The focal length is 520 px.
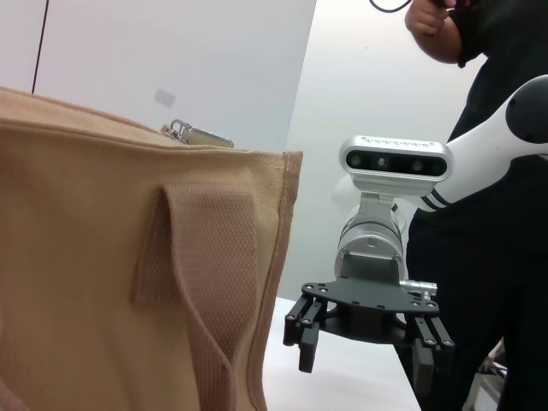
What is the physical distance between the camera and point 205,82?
2.921 feet

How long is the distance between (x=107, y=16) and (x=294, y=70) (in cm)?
32.1

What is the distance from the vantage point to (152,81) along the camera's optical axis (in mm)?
868

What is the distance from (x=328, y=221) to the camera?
236.9 cm

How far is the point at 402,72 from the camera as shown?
7.448 ft

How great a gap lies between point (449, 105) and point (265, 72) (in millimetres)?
1644

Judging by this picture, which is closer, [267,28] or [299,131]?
[267,28]

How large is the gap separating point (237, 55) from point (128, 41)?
0.178 metres

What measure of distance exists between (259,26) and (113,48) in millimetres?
244

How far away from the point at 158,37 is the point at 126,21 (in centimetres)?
5.4

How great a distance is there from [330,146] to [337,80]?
28.2cm

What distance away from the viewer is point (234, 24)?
0.878 meters

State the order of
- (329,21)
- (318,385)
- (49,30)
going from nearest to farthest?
(318,385) < (49,30) < (329,21)

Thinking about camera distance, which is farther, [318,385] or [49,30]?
[49,30]

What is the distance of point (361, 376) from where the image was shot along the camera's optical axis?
65.5 centimetres

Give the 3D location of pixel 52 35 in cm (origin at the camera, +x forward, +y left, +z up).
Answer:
(81.9, 33.5, 26.8)

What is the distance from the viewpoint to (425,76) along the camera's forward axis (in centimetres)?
228.7

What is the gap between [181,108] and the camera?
2.918 feet

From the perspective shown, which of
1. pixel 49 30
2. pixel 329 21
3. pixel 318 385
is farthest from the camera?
pixel 329 21

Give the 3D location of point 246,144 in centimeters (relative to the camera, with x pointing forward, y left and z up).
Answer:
(93.2, 4.0, 11.4)

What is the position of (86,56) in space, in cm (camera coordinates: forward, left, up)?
(83.5, 28.8, 24.1)

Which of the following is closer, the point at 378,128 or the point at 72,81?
the point at 72,81

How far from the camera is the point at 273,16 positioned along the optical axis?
35.17 inches
